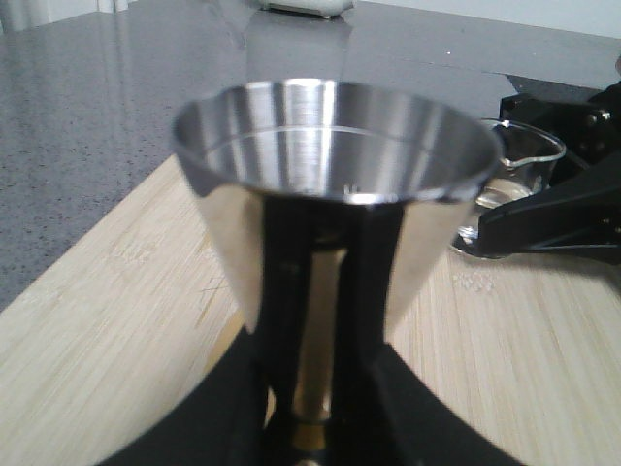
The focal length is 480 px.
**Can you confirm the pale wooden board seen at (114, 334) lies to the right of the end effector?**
no

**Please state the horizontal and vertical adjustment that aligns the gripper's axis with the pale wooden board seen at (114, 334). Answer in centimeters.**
7.2 left, 3.3 down

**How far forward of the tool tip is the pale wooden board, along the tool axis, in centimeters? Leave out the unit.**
5.6

